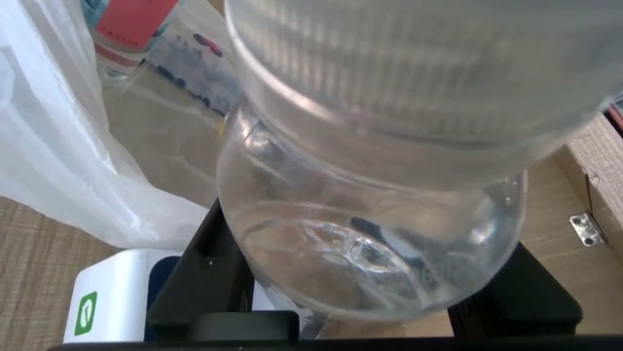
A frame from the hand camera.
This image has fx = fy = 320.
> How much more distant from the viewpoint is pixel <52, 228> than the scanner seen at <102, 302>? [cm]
By about 2.8 cm.
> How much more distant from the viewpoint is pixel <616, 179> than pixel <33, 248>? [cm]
By about 2.9 cm.
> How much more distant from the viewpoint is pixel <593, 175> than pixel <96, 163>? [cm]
By about 6.4 cm.
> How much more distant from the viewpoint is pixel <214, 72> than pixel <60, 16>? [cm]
By about 16.9 cm.
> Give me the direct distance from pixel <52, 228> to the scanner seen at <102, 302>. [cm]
Straight line: 6.2 cm.
